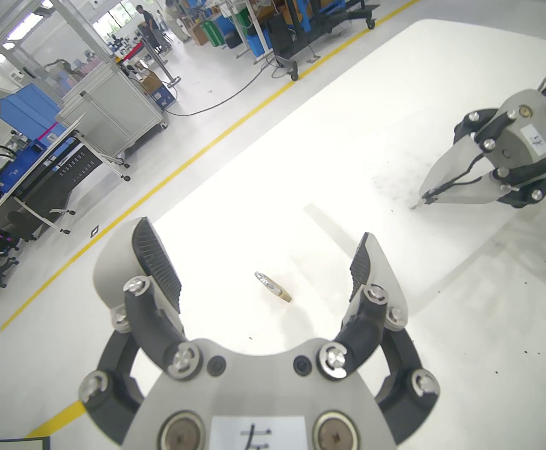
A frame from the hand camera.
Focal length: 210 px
<question>what's the real distance the key at pixel (415, 207) to the small brass padlock at pixel (273, 288)
In m, please. Just the number.</question>
<answer>0.212</answer>
<question>what's the real distance pixel (114, 174) to pixel (284, 5)
In m, please. Just the number.</question>
<answer>2.866</answer>
<question>what's the real distance pixel (73, 367) to pixel (299, 139)
In m, please. Just the number.</question>
<answer>2.034</answer>
<question>what's the real distance pixel (420, 338) to pixel (72, 215)
In m, please. Just the number.</question>
<answer>3.567</answer>
<question>Can you tell how far the key at pixel (415, 207) is from the camera, in m? Just the number.</question>
<answer>0.261</answer>
<question>Compare the depth of the small brass padlock at pixel (273, 288) and pixel (114, 174). Which is farther?</question>
<answer>pixel (114, 174)</answer>
